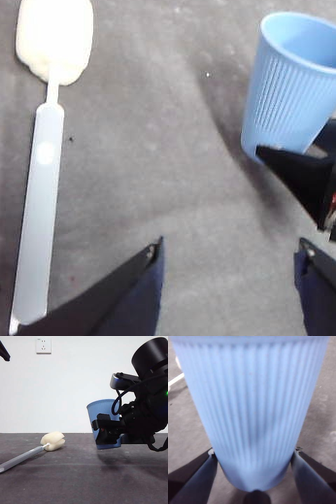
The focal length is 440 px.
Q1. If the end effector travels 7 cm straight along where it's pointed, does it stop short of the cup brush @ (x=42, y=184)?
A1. yes

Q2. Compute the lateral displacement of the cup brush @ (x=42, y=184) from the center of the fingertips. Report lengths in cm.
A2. left by 12.4 cm

